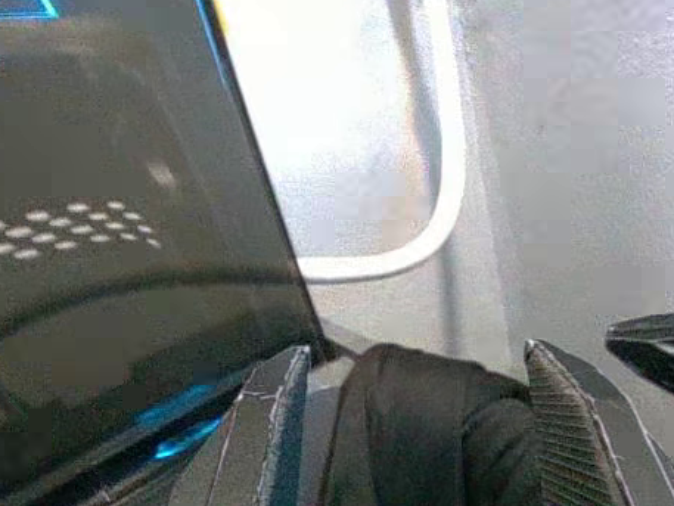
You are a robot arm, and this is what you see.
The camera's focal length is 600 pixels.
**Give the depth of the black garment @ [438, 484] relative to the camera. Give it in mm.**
About 304 mm.

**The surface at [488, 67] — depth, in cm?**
About 67.6 cm.

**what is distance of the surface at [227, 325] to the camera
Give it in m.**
About 0.368 m.

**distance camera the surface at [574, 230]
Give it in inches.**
About 26.1 in.

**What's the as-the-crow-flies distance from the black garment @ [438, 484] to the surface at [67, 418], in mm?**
About 205 mm.

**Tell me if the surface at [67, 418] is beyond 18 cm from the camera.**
Yes.

